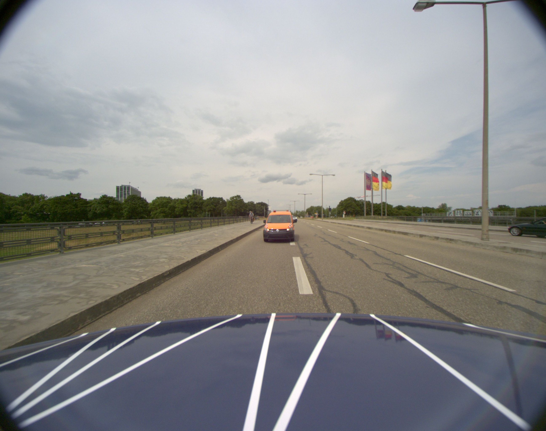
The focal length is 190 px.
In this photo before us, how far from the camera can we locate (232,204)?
78430mm

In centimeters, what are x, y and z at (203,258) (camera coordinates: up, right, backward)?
(-145, -254, -687)

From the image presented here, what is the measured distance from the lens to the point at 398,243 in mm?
10168

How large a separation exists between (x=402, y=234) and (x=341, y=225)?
13615 millimetres

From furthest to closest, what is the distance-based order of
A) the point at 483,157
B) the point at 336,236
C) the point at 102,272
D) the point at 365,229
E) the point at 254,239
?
1. the point at 365,229
2. the point at 336,236
3. the point at 254,239
4. the point at 483,157
5. the point at 102,272

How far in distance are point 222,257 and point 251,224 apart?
20.1m

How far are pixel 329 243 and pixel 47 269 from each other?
10981 millimetres

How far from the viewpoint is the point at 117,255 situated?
6935mm

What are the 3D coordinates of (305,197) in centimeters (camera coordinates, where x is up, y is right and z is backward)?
(821, 1274, -7763)

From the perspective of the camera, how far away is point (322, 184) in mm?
42798

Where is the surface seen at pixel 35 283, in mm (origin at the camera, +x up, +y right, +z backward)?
(-1429, -5202, -4181)

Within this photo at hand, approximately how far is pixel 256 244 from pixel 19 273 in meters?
8.30

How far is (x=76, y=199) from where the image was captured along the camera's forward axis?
79.1m

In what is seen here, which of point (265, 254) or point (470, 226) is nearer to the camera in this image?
point (265, 254)

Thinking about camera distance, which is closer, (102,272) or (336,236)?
(102,272)

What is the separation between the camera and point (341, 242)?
10982mm

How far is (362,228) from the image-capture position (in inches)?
748

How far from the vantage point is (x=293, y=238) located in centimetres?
1185

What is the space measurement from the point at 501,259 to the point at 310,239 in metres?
8.30

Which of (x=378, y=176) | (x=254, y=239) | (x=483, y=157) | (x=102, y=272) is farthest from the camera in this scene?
(x=378, y=176)

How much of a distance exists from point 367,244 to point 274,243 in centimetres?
503

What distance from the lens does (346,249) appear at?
894cm

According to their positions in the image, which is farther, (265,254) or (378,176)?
(378,176)
